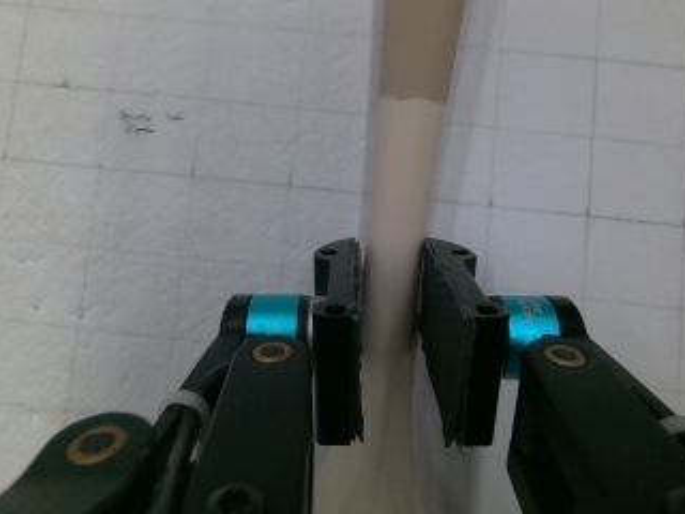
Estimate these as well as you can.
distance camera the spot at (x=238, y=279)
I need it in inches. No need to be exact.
It's about 4 inches away.

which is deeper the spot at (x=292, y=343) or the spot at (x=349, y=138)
The spot at (x=349, y=138) is further.

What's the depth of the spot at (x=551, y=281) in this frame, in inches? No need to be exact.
4 inches, roughly.

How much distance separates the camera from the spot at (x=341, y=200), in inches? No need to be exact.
Depth: 4 inches.

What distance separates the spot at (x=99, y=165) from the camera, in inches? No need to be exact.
It's roughly 4 inches from the lens.

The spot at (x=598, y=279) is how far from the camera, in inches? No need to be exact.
That's 4 inches.

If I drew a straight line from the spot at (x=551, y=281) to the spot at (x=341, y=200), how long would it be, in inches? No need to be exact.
Around 2 inches, point to point.

